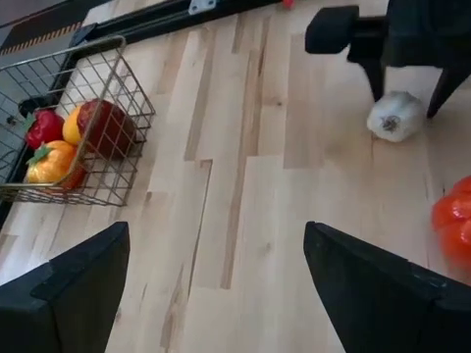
| fingertips to the tomato near 466,211 | 21.4 centimetres |
| the garlic bulb relative offset (hand frame) | 18.4 centimetres right; 1.2 centimetres up; 20.3 centimetres forward |
